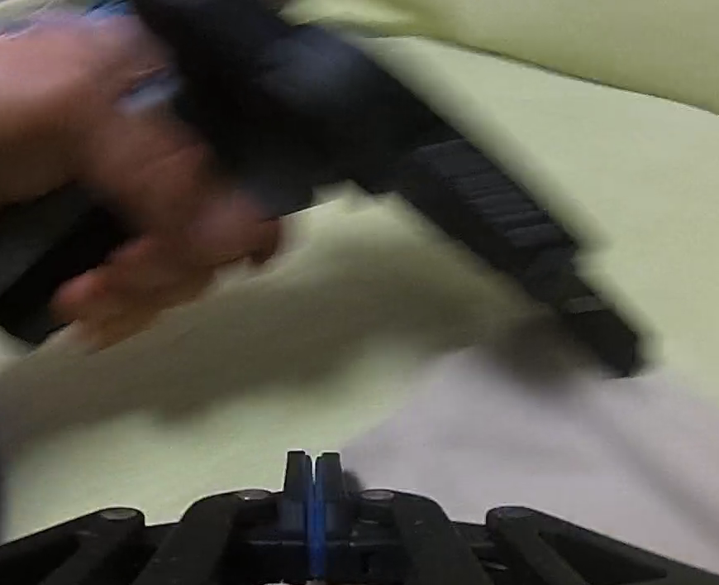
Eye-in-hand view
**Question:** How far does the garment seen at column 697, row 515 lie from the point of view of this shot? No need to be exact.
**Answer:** Roughly 145 millimetres.

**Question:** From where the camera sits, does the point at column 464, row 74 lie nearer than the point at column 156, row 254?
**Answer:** No.

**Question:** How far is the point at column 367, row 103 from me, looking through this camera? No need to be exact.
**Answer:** Roughly 135 millimetres.

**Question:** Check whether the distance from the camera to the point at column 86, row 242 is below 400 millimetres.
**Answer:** Yes.

